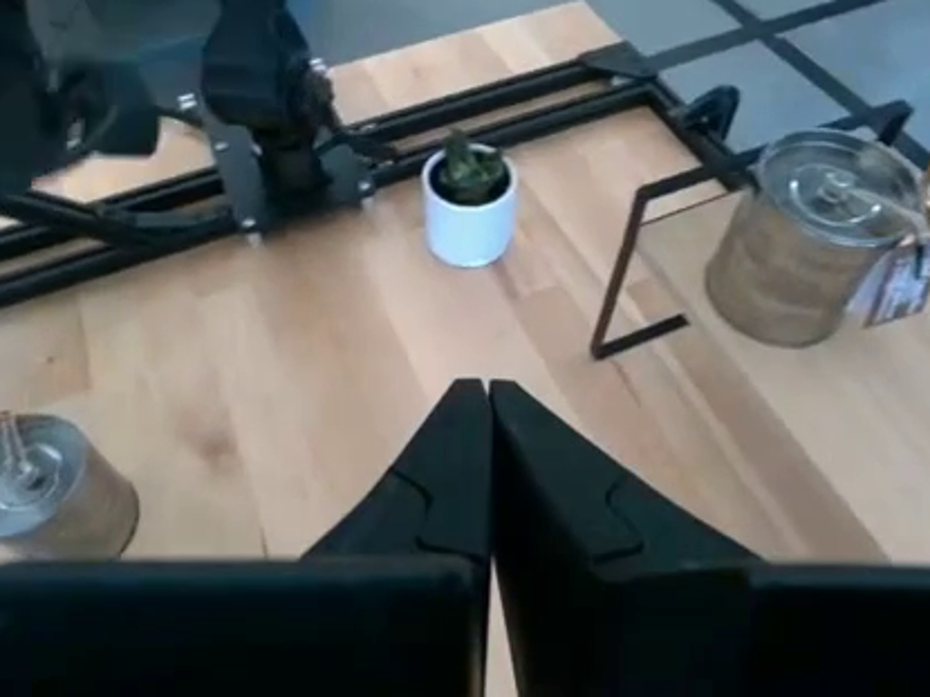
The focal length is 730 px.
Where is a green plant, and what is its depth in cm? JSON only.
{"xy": [473, 173], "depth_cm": 57.9}
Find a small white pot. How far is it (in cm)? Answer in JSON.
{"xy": [467, 229], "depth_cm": 58.4}
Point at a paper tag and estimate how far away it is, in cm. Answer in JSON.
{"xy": [910, 263], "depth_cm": 33.3}
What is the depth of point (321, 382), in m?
0.56
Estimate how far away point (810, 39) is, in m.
2.18
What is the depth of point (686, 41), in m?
2.19
